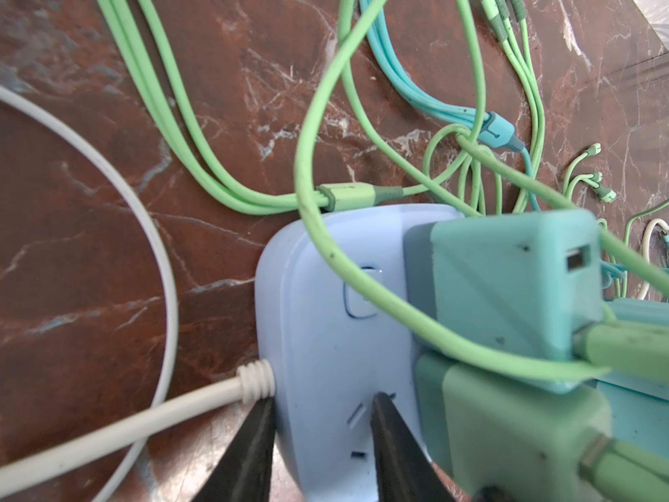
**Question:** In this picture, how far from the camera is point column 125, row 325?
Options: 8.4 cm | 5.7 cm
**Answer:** 8.4 cm

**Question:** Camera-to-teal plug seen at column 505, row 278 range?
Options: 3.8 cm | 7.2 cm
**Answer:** 7.2 cm

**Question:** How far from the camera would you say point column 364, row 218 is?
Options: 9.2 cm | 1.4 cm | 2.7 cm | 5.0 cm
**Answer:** 9.2 cm

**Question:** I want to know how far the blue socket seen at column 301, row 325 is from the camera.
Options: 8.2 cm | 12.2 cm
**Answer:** 8.2 cm

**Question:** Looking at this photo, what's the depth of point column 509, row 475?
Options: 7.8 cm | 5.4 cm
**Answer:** 7.8 cm

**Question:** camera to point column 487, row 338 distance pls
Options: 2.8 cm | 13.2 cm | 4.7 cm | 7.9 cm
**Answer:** 7.9 cm

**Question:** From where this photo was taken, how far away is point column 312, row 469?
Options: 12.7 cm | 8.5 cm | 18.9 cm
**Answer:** 8.5 cm

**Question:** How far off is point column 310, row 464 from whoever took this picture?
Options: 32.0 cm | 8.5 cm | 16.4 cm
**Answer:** 8.5 cm

